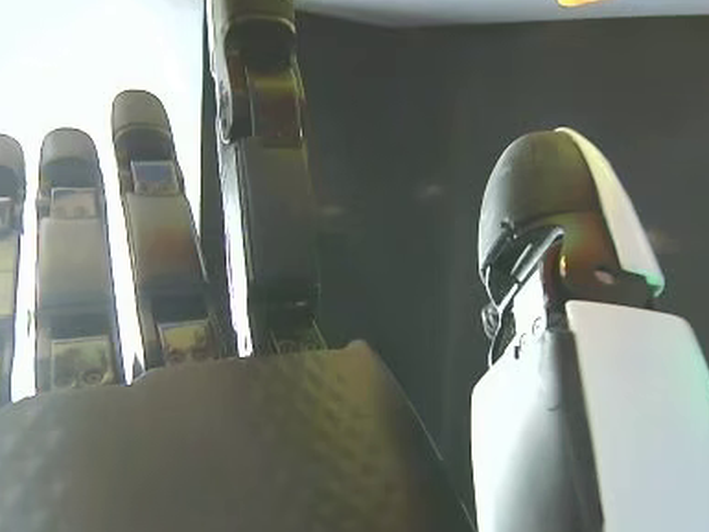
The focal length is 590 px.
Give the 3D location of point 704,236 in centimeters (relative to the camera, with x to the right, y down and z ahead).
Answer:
(36.8, -3.1, 63.3)

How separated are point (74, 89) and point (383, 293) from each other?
1.526ft

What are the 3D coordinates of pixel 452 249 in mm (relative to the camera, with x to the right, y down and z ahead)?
(122, -20, 755)

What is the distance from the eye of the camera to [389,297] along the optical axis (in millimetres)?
789

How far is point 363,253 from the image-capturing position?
2.545 ft

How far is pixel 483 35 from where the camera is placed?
0.70m

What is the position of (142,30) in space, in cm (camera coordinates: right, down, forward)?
(-17.4, -19.4, 47.4)

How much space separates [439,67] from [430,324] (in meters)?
0.32

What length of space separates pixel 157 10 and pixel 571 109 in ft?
1.47

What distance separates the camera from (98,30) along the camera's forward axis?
44.7 cm

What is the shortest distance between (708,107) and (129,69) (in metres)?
0.56

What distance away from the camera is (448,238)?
75.6cm

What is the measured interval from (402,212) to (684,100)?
13.00 inches

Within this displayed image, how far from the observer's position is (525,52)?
0.68 metres

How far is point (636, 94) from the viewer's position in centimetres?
64.3

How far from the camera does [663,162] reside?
64.0 cm

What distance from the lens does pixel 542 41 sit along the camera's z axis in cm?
67.3
